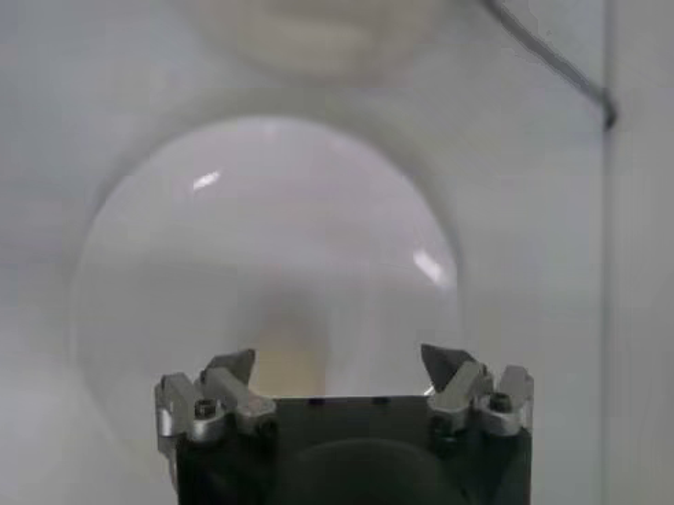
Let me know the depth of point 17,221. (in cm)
36.8 centimetres.

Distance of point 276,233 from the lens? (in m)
0.395 metres.

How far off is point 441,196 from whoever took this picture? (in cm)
43.1 centimetres.

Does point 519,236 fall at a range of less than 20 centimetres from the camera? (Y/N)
N.

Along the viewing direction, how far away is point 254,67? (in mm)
420 millimetres.

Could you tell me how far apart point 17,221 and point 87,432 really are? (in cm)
18.3 centimetres.

